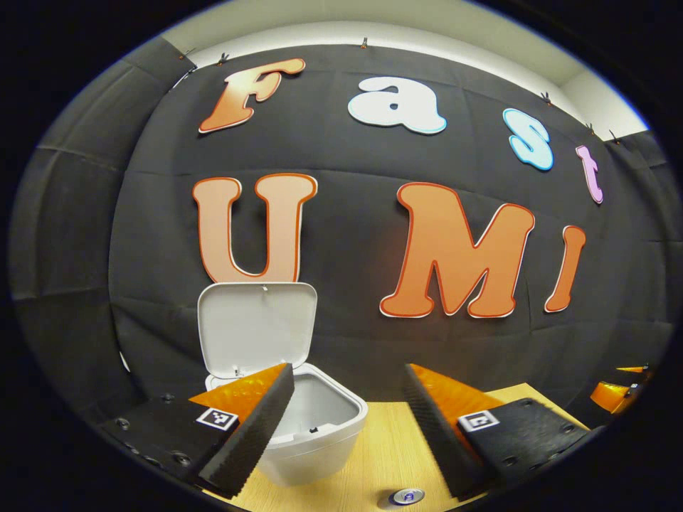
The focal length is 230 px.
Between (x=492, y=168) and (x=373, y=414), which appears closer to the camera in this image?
(x=492, y=168)

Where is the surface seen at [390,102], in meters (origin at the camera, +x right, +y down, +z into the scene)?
(0.111, -0.417, 0.417)

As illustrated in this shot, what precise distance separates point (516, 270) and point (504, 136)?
1.308 ft

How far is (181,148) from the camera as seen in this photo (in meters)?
0.449

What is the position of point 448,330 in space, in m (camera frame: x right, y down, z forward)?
(0.256, 0.201, 0.478)

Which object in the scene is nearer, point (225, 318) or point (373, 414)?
point (225, 318)

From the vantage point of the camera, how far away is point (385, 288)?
0.459 metres

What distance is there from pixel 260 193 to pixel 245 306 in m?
0.254

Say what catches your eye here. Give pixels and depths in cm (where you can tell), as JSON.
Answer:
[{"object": "white desktop bin", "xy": [319, 434], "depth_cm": 20.6}, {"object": "pop can", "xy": [406, 496]}]

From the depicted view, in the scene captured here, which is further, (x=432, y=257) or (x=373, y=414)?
(x=373, y=414)

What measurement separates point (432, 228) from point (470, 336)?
0.335m

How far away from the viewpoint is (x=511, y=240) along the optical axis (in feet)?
1.377

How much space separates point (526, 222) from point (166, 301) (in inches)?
37.18

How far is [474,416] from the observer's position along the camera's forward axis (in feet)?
0.189

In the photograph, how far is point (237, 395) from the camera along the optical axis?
8.9cm

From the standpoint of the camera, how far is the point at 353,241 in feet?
1.462

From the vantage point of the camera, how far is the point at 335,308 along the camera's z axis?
473mm

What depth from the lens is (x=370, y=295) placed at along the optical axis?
18.25 inches
